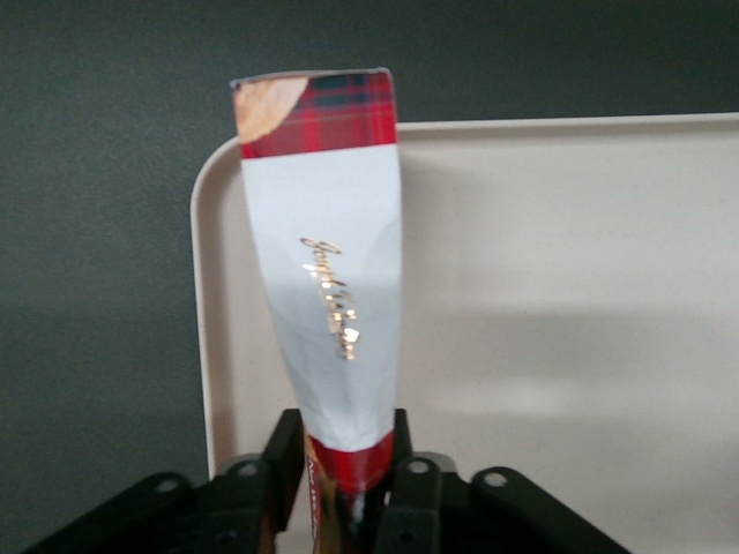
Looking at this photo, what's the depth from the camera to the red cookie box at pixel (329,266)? Depth: 9.6 centimeters.
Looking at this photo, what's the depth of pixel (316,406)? Depth: 10.7 centimeters.
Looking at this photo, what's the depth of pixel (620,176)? Depth: 20.2 centimeters.
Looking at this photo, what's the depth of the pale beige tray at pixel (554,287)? Depth: 20.3 centimeters.
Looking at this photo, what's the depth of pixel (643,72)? Depth: 20.0 centimeters.
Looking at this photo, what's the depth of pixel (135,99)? Depth: 19.2 centimeters.
